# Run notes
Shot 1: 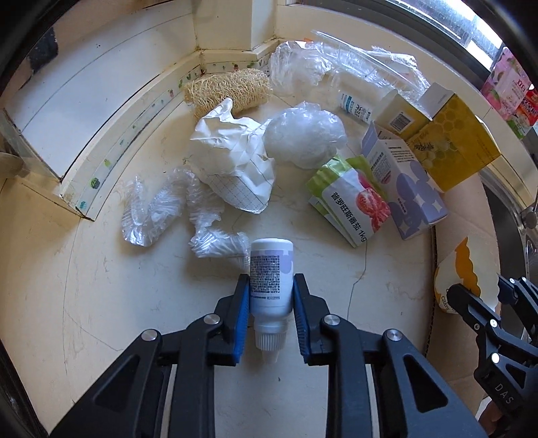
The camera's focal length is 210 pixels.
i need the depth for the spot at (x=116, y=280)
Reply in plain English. 13.6 centimetres.
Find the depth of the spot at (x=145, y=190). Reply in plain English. 17.6 centimetres, roughly.
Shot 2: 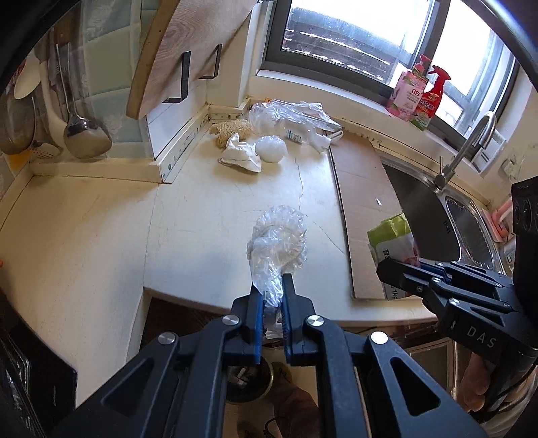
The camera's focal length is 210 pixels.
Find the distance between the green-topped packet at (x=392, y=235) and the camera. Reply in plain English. That's 13.5 centimetres.
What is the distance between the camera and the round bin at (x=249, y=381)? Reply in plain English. Estimated at 70.7 centimetres.
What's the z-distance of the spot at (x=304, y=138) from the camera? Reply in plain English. 45.6 centimetres or so.
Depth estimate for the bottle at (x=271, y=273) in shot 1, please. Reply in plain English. About 10.5 centimetres from the camera.
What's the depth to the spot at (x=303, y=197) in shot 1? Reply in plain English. Somewhere near 18.0 centimetres.
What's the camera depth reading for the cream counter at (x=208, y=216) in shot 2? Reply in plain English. I'd say 30.3 centimetres.
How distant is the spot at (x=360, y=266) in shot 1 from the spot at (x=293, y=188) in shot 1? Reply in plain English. The distance is about 8.9 centimetres.
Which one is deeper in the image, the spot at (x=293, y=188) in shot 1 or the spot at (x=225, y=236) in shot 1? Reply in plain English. The spot at (x=293, y=188) in shot 1.
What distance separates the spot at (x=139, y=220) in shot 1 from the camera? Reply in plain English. 15.5 centimetres or so.
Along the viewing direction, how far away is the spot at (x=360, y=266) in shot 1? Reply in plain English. I'd say 15.7 centimetres.
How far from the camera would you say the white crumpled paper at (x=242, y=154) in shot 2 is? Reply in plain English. I'd estimate 35.0 centimetres.
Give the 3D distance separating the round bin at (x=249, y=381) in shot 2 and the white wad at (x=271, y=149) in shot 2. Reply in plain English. It's about 87.9 centimetres.
